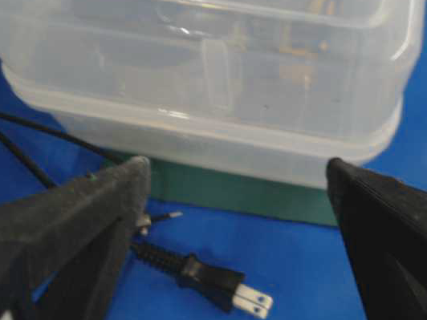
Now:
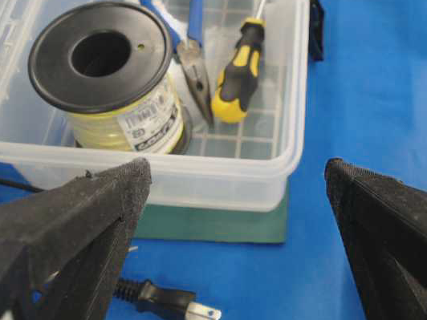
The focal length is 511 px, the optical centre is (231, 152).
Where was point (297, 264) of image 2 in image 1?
hidden
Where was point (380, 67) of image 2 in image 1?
out of view
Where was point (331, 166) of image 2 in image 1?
on the gripper
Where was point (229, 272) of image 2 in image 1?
[282, 253]
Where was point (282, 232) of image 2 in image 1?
hidden
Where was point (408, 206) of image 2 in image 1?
on the gripper
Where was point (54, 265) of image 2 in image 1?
on the gripper
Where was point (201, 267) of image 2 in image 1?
[251, 244]
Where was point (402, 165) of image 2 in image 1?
out of view
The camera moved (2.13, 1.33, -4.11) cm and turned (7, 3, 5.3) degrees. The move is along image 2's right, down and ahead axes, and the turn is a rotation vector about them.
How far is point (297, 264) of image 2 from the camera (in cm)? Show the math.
In image 1: hidden, so can't triangulate
Estimated depth: about 31.9 cm
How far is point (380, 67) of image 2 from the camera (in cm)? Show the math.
In image 1: out of view, so can't triangulate
Estimated depth: about 39.5 cm
